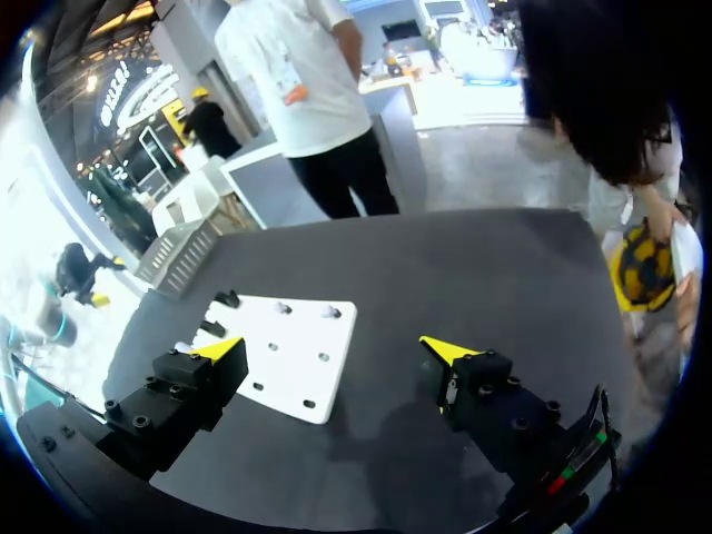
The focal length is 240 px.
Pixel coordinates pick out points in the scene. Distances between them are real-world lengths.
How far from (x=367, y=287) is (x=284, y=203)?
1.805 m

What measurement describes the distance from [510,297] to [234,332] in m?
0.403

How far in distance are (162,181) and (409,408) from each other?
540.6 centimetres

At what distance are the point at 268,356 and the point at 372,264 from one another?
19.9 cm

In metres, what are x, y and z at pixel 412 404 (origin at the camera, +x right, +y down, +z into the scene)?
(0.071, 0.147, 0.200)

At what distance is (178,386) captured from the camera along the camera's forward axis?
5.4 centimetres

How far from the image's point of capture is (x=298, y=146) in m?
0.739

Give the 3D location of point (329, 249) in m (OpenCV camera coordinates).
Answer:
(-0.021, -0.017, 0.400)

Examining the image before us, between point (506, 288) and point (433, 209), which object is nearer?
point (506, 288)

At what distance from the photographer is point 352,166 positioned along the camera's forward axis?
31.80 inches

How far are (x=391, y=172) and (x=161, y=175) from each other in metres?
4.904

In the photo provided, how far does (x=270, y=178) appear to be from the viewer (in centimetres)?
178.5

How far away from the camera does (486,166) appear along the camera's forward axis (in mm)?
1499

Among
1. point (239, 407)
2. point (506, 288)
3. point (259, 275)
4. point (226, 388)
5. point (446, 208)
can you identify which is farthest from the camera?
point (446, 208)

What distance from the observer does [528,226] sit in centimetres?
26.7

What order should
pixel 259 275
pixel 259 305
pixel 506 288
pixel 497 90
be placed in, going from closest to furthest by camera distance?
pixel 506 288 < pixel 259 305 < pixel 259 275 < pixel 497 90

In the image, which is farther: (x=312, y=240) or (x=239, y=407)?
(x=312, y=240)

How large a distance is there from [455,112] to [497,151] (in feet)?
3.492

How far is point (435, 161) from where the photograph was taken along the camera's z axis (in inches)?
69.77

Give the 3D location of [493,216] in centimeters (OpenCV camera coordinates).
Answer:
(23.4, -6.7, 30.8)

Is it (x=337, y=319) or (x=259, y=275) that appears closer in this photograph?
(x=337, y=319)

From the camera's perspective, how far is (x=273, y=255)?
45.2cm

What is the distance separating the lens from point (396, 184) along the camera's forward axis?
1.085 metres
